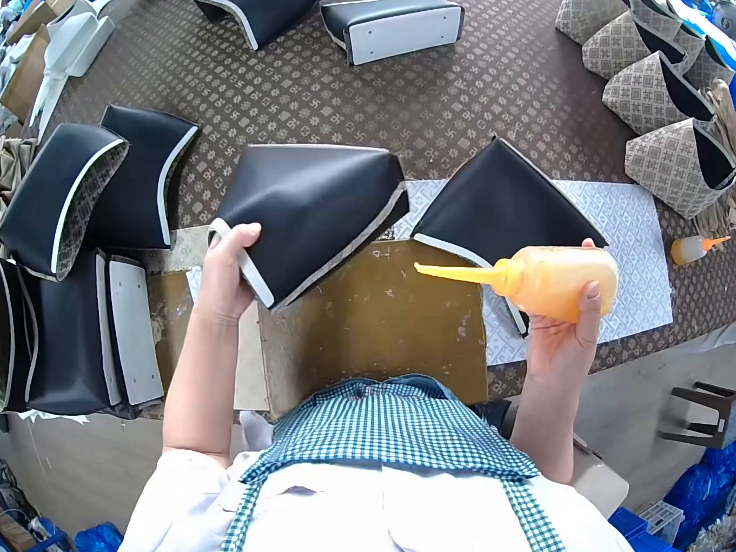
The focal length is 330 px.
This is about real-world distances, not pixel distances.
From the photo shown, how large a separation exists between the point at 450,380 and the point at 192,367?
42.7 cm

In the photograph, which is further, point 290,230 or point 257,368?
point 257,368

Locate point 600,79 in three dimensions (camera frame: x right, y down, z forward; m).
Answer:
(0.655, -0.557, 0.646)

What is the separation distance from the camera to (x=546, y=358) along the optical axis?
0.28 m

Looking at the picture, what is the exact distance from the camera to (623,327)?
56.9 cm

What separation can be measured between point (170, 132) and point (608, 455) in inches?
89.52

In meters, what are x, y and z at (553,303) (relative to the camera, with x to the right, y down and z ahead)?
(0.155, 0.025, 0.247)

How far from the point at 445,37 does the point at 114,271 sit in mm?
885

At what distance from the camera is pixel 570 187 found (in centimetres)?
61.4

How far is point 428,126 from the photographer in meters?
0.64

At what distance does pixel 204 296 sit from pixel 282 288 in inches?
3.42

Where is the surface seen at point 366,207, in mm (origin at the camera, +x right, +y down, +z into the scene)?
(-3, -82, 395)

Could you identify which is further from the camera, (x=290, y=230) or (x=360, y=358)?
(x=360, y=358)

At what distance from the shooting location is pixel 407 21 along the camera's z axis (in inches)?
22.24

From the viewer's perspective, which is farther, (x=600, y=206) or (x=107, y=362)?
(x=600, y=206)

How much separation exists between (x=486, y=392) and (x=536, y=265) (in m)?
0.40

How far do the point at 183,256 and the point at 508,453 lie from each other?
25.91 inches

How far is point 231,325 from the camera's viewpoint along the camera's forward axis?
34.3 centimetres

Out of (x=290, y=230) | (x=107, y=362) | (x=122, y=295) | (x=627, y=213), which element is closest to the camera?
(x=290, y=230)

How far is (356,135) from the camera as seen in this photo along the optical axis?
637 millimetres

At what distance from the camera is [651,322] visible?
1.865 feet

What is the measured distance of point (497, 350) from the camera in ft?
1.90

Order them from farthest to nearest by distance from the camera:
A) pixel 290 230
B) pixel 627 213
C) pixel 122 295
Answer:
pixel 627 213, pixel 122 295, pixel 290 230
